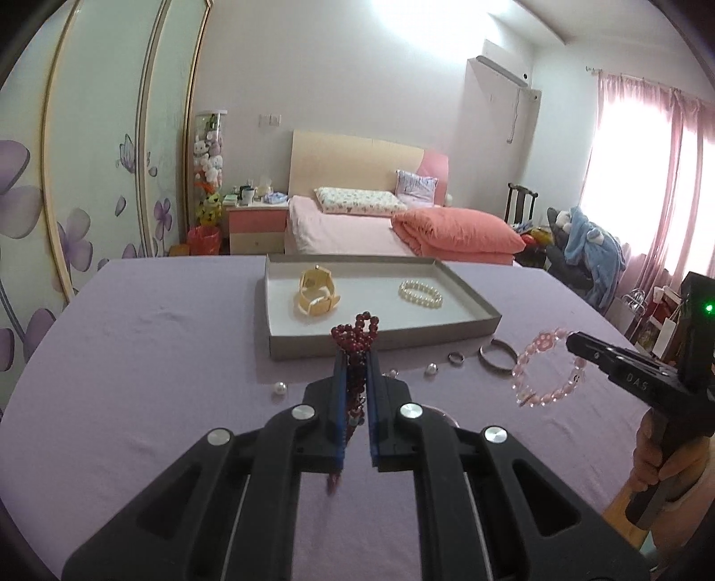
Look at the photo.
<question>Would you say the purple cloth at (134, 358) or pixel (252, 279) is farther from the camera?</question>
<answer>pixel (252, 279)</answer>
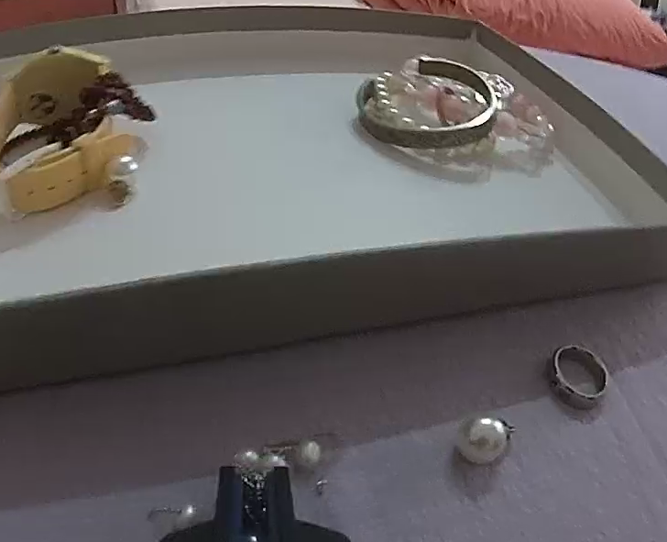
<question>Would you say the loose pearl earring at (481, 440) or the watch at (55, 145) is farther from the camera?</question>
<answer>the watch</answer>
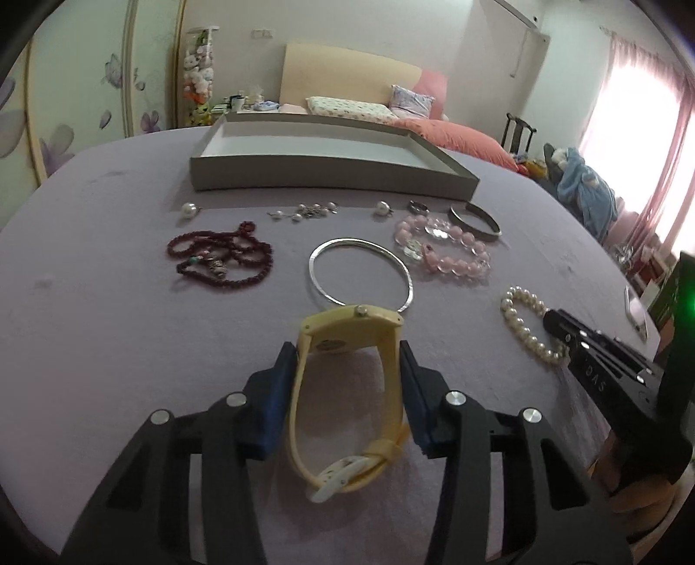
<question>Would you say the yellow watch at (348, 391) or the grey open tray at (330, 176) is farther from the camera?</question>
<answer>the grey open tray</answer>
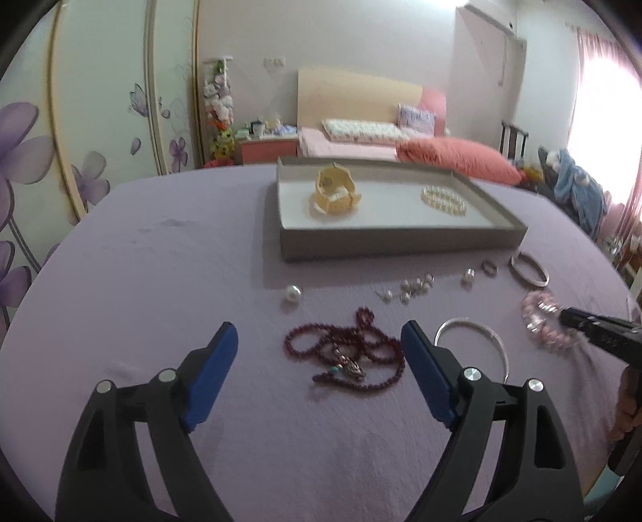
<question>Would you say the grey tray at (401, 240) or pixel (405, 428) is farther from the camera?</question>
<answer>the grey tray at (401, 240)</answer>
